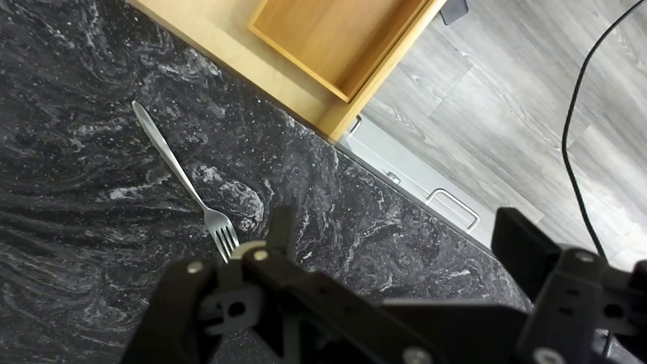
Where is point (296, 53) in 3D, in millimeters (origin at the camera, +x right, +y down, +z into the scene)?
(-39, -172, 492)

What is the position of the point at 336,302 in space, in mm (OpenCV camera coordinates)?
(2, 28, 87)

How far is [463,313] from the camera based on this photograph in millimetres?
93

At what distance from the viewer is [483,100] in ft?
4.416

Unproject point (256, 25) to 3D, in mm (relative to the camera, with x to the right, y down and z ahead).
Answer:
(-88, -198, 463)

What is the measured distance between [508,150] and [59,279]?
1461 millimetres

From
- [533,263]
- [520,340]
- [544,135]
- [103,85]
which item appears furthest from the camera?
[544,135]

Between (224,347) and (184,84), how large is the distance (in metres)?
0.347

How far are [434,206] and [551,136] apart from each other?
1.783 ft

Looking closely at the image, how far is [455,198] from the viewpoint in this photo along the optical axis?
1.438 m

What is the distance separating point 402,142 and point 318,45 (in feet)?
3.024

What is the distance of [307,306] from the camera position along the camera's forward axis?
8.7 centimetres

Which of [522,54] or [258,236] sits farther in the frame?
[522,54]

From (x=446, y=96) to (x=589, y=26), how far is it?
539mm

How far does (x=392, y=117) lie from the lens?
1323 millimetres

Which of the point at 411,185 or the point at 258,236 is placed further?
the point at 411,185

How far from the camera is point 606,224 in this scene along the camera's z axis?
167.6 cm

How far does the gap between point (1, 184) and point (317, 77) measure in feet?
1.142

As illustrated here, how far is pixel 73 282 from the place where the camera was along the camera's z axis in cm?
42.5

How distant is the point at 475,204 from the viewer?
147.8 cm

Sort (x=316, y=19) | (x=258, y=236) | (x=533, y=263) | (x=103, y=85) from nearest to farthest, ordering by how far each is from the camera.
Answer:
(x=533, y=263) < (x=103, y=85) < (x=258, y=236) < (x=316, y=19)

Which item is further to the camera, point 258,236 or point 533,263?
point 258,236

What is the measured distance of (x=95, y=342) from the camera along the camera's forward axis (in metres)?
0.466
